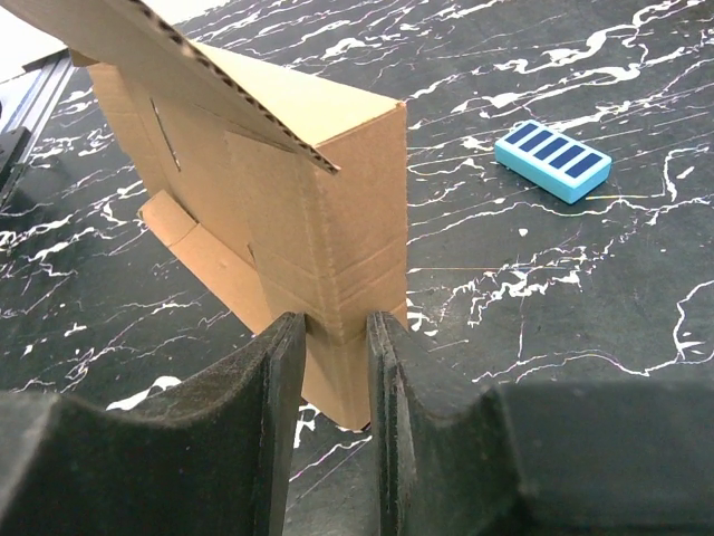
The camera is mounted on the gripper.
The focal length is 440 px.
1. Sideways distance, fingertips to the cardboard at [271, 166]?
Left: 15mm.
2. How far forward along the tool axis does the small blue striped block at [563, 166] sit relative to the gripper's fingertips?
Around 107mm.
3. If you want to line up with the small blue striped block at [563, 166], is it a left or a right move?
Right.
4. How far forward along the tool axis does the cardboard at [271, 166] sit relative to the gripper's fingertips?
Around 14mm.
